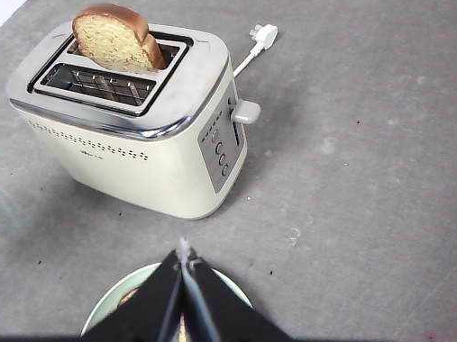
**Question:** If objects were handed over in order from the top of the image to the bottom, which of the toaster near (x=155, y=139) or the bread near (x=111, y=33) would be handed over last? Answer in JSON.
**Answer:** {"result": "the toaster"}

**Question:** If the photo is rotated 90 degrees clockwise, which ends up farther left: the bread near (x=111, y=33) or the toaster near (x=155, y=139)? Answer in JSON.
**Answer:** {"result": "the toaster"}

**Question:** Moving the toaster near (x=155, y=139) which way, left or right, would make it less off-centre in the picture? Answer in JSON.
**Answer:** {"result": "right"}

